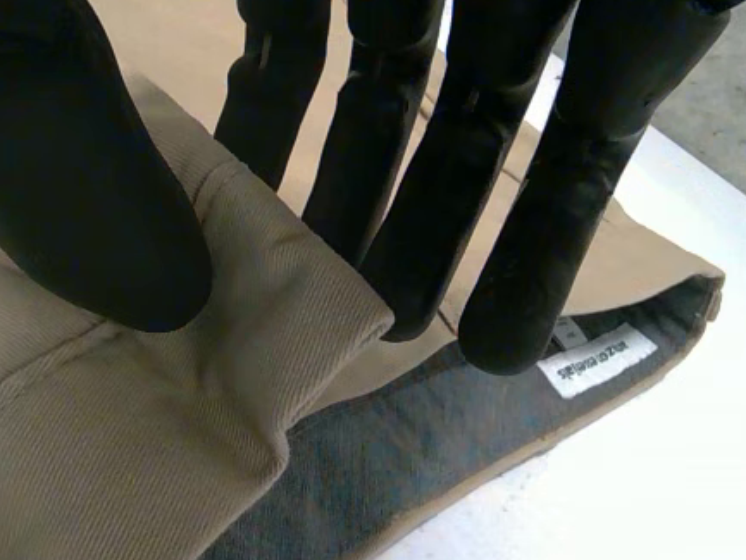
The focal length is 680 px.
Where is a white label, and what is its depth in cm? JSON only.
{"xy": [598, 362], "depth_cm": 24.8}
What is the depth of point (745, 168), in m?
0.606
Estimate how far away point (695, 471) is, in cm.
24.3
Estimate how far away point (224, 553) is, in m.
0.136
